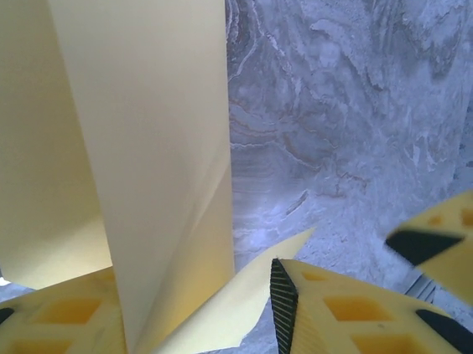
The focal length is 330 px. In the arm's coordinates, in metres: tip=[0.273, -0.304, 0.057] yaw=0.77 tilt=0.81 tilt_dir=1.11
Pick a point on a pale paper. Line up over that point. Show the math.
Pale paper: pixel (0, 40)
Spot straight below the gripper: (133, 230)
Offset right in the picture ≈ -0.036 m
Offset up in the picture ≈ 0.065 m
Picture right, in the arm's axes = (cos(yaw), sin(yaw)) = (cos(0.77), sin(0.77)) = (0.718, 0.696)
Picture up, in the arm's axes = (-sin(yaw), cos(yaw)) = (-0.696, 0.718)
Move = offset right * picture right + offset up * picture up = -0.036 * (0.718, 0.696) + 0.065 * (-0.696, 0.718) = (-0.071, 0.022) m
Goal = tip + move = (0.273, -0.304) + (-0.071, 0.022) = (0.202, -0.282) m
Distance to move = sqrt((-0.071)^2 + 0.022^2) = 0.074 m
Lined up before the move (within 0.02 m)? 0.074 >= 0.02, so no
